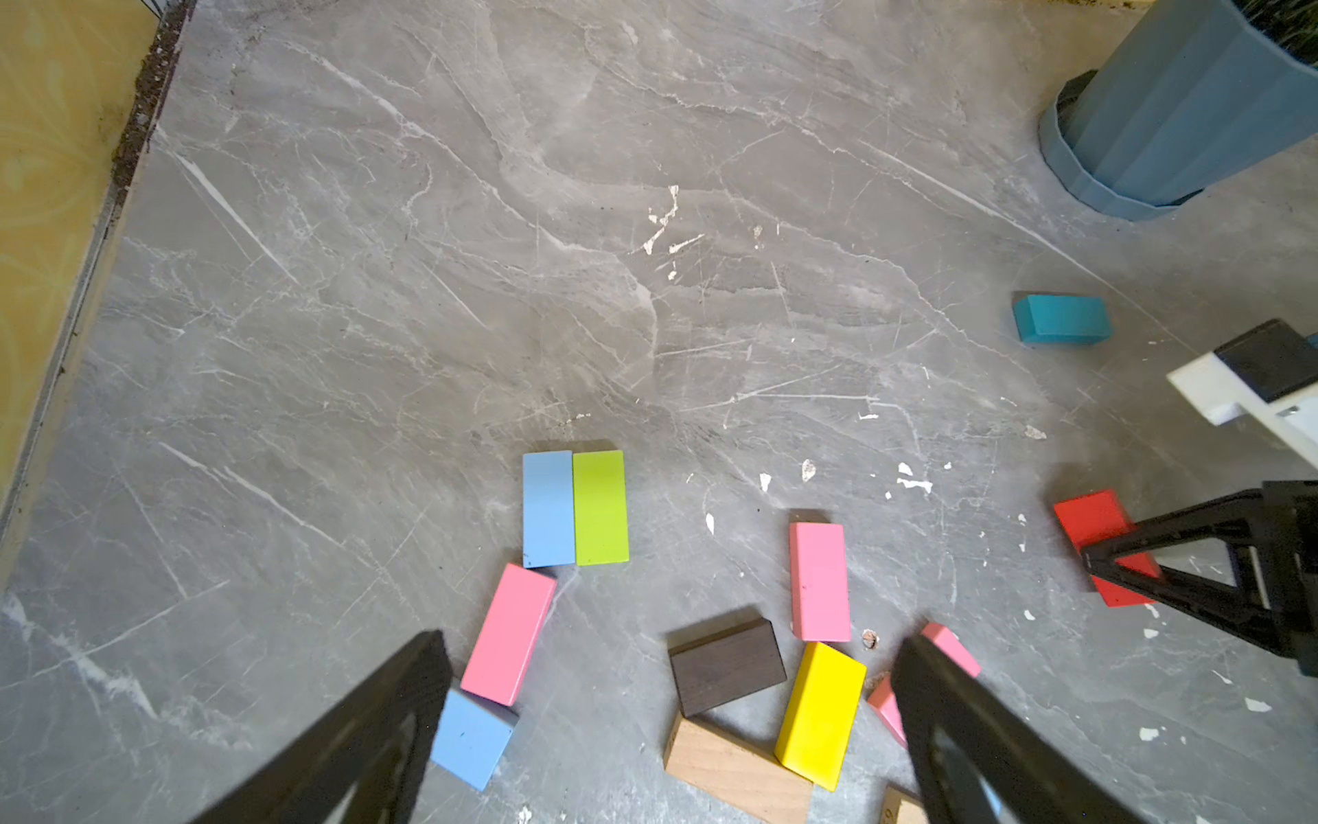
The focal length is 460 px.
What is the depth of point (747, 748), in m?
0.243
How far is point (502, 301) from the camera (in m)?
0.314
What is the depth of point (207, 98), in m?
0.336
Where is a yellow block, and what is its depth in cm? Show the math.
Pixel: (812, 739)
Opposite edges: (788, 707), (852, 724)
Size in the image = √((852 − 788)² + (724 − 707)²) = 66 px
Real size ≈ 3.5 cm
Distance = focal length × real size ÷ size in the image = 460 × 3.5 ÷ 66 = 24.4 cm
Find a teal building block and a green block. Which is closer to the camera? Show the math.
Teal building block: pixel (1054, 318), depth ≈ 33.1 cm
Green block: pixel (597, 467), depth ≈ 27.3 cm
Depths: 27.3 < 33.1
Answer: green block
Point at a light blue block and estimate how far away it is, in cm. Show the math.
Pixel: (546, 467)
Opposite edges: (523, 510), (573, 508)
Size in the image = √((573 − 523)² + (510 − 508)²) = 50 px
Real size ≈ 2.8 cm
Distance = focal length × real size ÷ size in the image = 460 × 2.8 ÷ 50 = 25.8 cm
